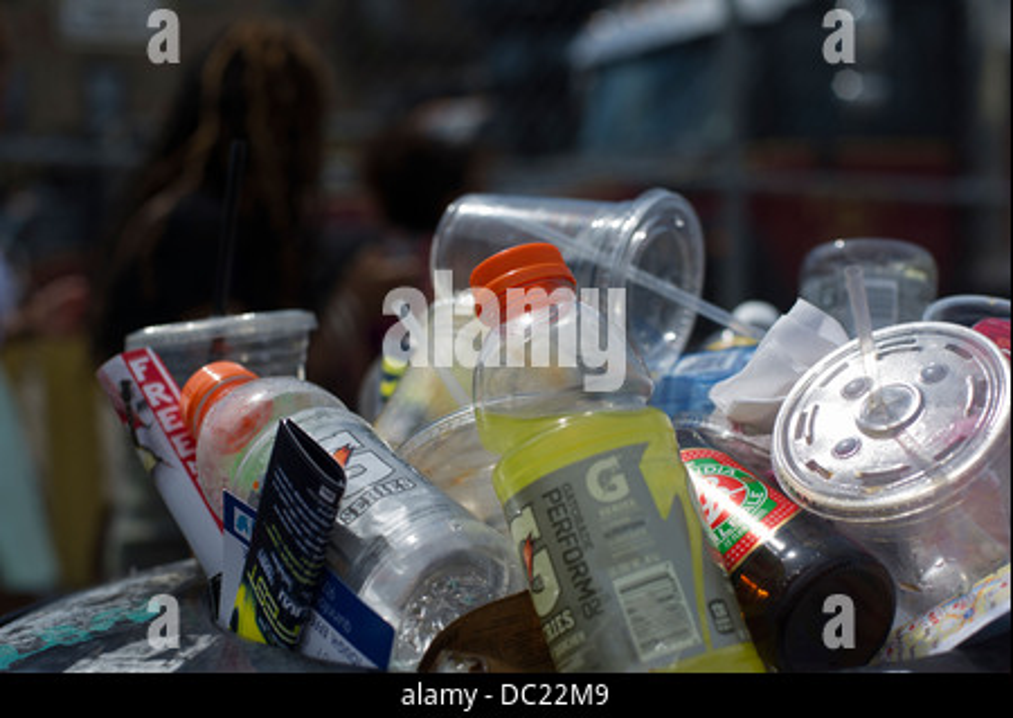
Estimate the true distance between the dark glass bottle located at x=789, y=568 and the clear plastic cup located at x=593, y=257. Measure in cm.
~30.4 cm

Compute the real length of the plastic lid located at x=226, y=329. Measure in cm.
~10.1 cm

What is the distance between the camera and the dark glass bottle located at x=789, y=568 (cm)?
~70.3 cm

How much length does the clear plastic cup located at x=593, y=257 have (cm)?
~15.2 cm

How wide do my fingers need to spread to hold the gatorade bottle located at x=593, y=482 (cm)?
~7.2 cm

